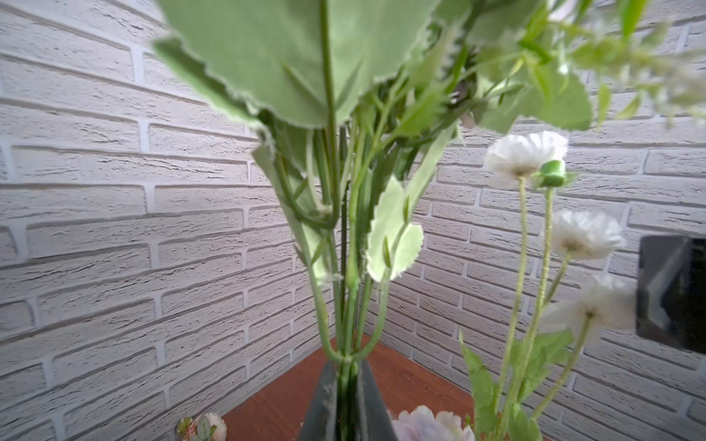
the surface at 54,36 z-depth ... 0.304 m
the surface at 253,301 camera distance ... 0.619 m
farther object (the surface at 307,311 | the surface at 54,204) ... the surface at 307,311
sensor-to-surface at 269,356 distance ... 0.690 m
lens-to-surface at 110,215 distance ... 0.380 m
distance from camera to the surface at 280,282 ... 0.674 m
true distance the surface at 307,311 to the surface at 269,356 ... 0.159 m
